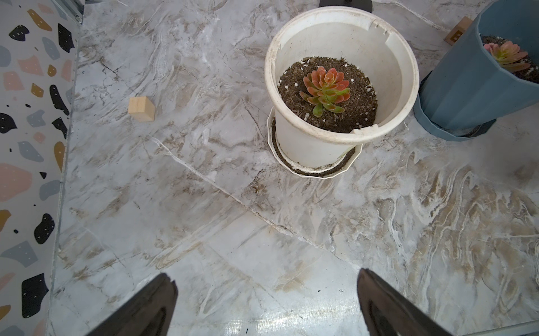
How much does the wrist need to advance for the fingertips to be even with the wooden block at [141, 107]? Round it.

I'd say 0.28 metres.

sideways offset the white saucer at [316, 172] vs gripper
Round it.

Roughly 0.08 metres to the right.

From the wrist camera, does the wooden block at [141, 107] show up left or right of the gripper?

From what I can see, left.

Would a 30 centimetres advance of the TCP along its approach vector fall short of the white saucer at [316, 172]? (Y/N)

N

